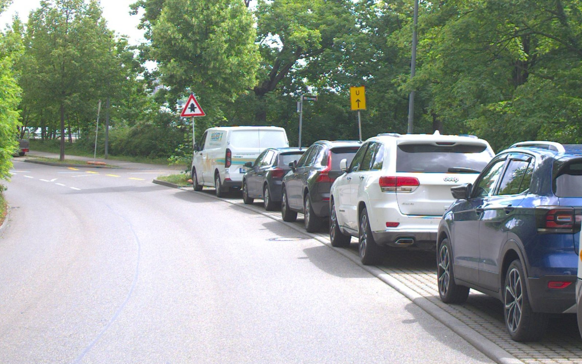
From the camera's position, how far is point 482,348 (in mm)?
9813

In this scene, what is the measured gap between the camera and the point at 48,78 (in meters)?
57.3

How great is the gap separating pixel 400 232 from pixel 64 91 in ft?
150

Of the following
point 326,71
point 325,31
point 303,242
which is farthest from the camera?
point 326,71

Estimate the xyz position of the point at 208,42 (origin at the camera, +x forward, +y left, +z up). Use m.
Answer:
(41.48, 2.73, 4.62)

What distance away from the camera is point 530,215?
386 inches

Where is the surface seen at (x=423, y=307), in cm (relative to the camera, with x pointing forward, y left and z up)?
(1252, -134, -126)

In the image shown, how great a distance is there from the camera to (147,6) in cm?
6384

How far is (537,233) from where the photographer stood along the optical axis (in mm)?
9426

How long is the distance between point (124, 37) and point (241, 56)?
94.4 ft

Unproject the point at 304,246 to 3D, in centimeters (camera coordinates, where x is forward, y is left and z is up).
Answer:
(2022, -22, -104)

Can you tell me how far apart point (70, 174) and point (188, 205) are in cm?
1975

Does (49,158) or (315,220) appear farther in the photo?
(49,158)

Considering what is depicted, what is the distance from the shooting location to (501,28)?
28.3 meters

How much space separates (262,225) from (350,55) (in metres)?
33.0

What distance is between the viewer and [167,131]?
196 ft

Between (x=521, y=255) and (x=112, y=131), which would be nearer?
(x=521, y=255)

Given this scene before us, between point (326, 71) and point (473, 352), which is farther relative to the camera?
point (326, 71)

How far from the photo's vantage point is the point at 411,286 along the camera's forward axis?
14.2 m

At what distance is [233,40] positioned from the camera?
4041 centimetres

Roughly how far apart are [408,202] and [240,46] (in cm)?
2664

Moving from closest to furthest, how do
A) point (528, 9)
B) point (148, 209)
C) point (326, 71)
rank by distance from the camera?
point (528, 9)
point (148, 209)
point (326, 71)

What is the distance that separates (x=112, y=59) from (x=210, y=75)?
17403 millimetres
